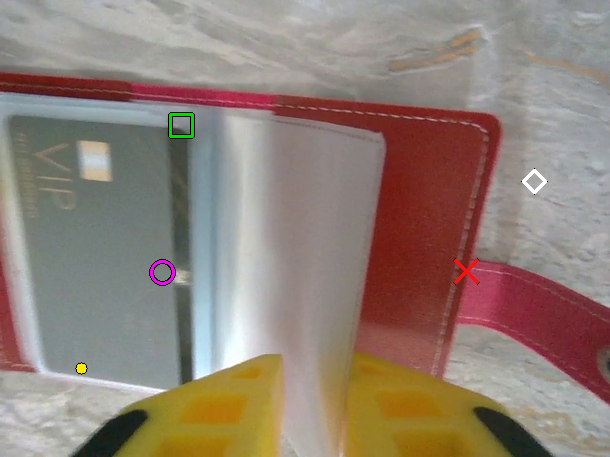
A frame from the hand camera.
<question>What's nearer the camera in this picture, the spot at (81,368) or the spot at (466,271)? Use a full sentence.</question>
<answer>In this photo, of the spot at (81,368) and the spot at (466,271), the one closer to the camera is the spot at (466,271).</answer>
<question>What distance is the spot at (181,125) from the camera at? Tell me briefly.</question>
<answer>The camera depth at the spot at (181,125) is 4.0in.</answer>
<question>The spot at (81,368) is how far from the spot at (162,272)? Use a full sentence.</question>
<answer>Between the spot at (162,272) and the spot at (81,368), the distance is 2.0in.</answer>
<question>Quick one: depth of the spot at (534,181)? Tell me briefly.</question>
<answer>The camera is separated from the spot at (534,181) by 4.0in.</answer>
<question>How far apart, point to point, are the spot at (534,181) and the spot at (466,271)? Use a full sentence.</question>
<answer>The actual distance between the spot at (534,181) and the spot at (466,271) is close to 1.2in.</answer>
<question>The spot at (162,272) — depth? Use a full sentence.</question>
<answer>Relative to the camera, the spot at (162,272) sits at a depth of 4.4in.</answer>
